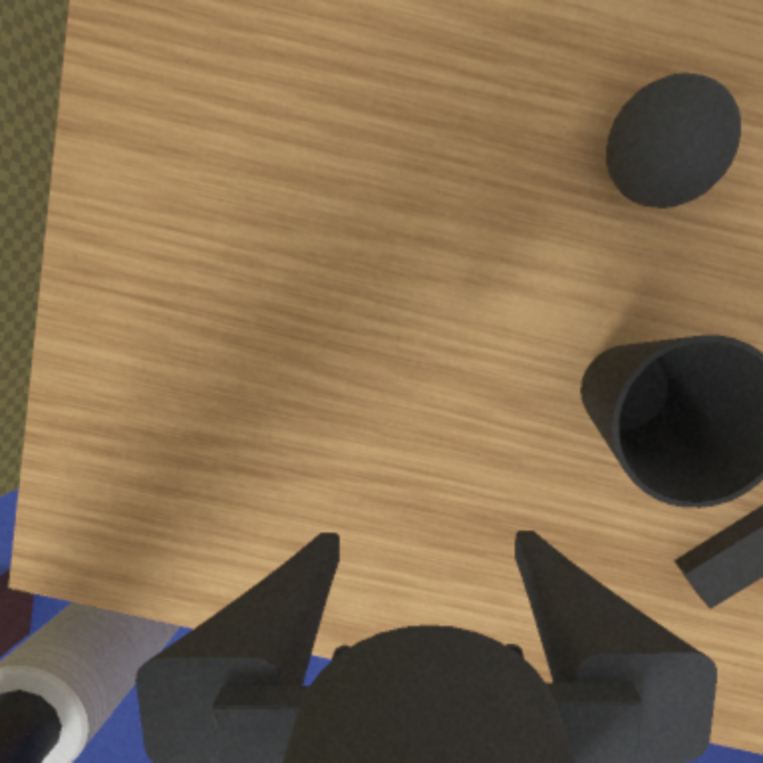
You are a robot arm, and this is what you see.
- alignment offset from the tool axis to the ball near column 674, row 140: right by 122 mm, up by 165 mm
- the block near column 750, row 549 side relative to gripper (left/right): right
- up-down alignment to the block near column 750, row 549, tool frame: down by 77 mm
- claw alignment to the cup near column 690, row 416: right by 159 mm, up by 17 mm
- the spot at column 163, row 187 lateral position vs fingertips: left by 166 mm
